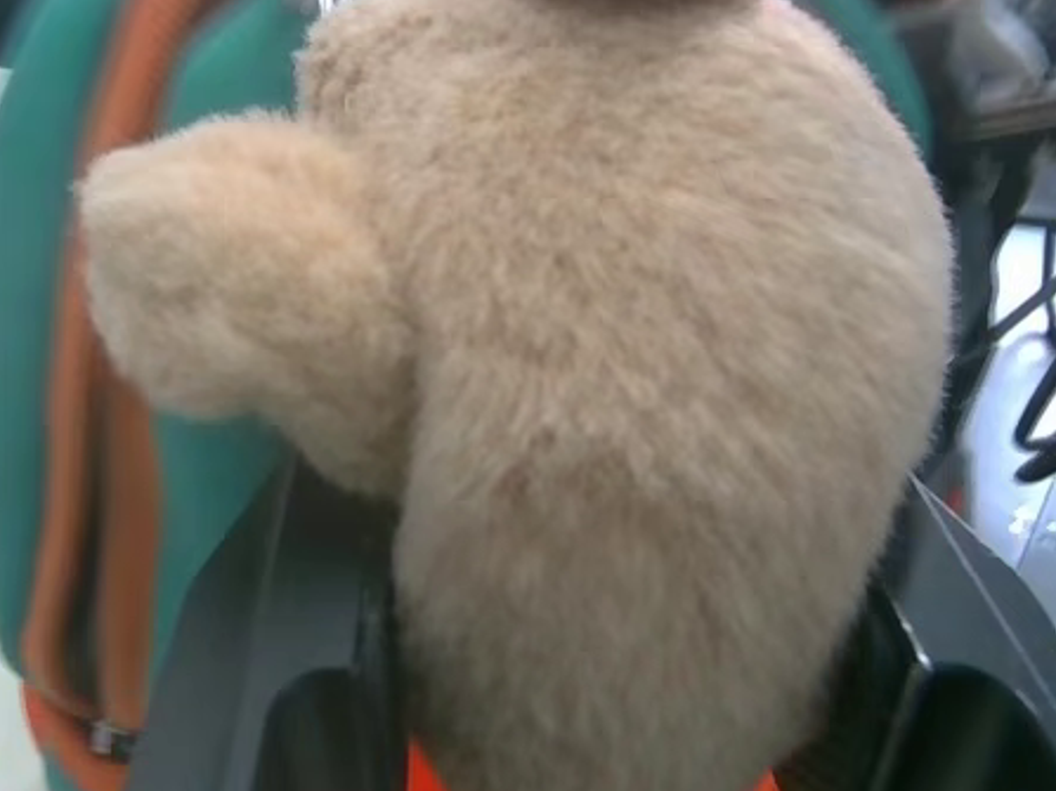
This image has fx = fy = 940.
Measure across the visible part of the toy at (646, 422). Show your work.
True span ≈ 6.3 cm
Opposite edges: (329, 12), (831, 660)
Span in the image = √((831 − 329)² + (660 − 12)²) = 820 px
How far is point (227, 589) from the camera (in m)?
0.064
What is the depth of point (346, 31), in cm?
7.7
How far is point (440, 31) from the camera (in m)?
0.074
